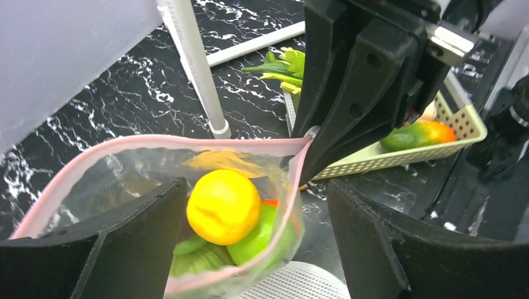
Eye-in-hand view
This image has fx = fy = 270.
**Distance between end-effector fingertips and the green apple at (262, 237) in cm?**
It measures 14.2 centimeters.

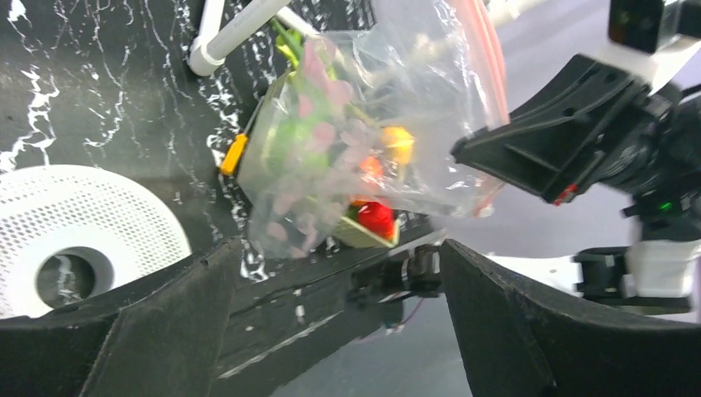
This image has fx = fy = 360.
**Distance between end-effector fingertips and the white perforated round spool at (75, 215) in cm?**
It measures 27.9 centimeters.

